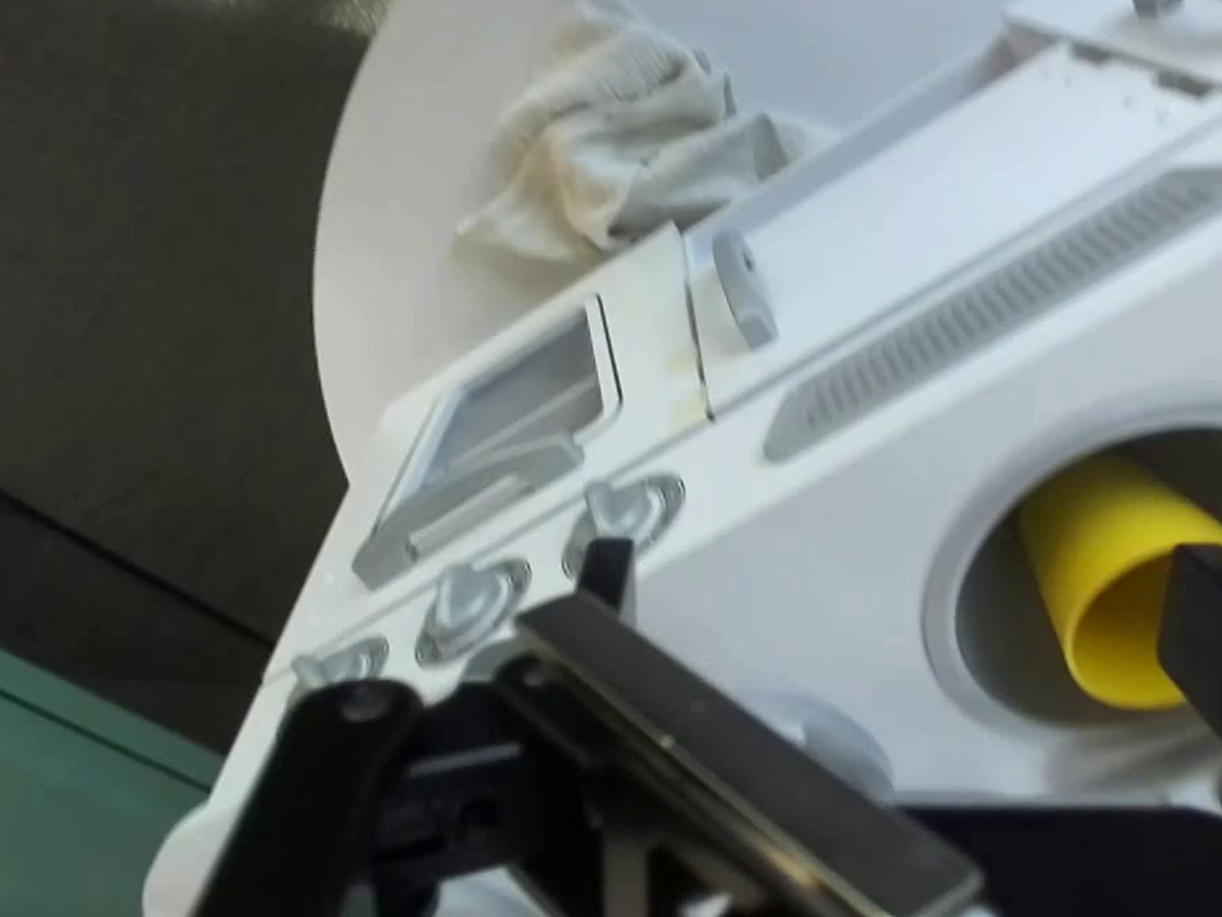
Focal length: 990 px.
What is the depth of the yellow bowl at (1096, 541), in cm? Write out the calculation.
Real span ≈ 6.9 cm
Opposite edges: (1059, 651), (1193, 502)
Span in the image = √((1193 − 1059)² + (651 − 502)²) = 200 px
Distance = focal length × real span ÷ span in the image = 990 × 6.9 ÷ 200 = 34.2 cm
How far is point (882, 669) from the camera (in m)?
0.38
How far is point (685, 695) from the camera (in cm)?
9.9
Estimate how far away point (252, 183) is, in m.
1.37
